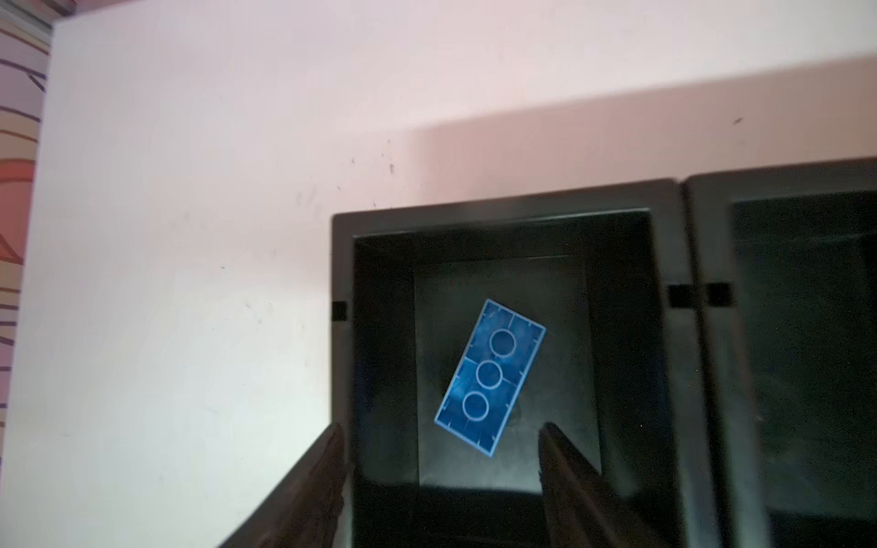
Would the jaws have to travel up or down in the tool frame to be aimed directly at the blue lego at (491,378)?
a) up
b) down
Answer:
b
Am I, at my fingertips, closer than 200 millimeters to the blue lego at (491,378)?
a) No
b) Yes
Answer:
b
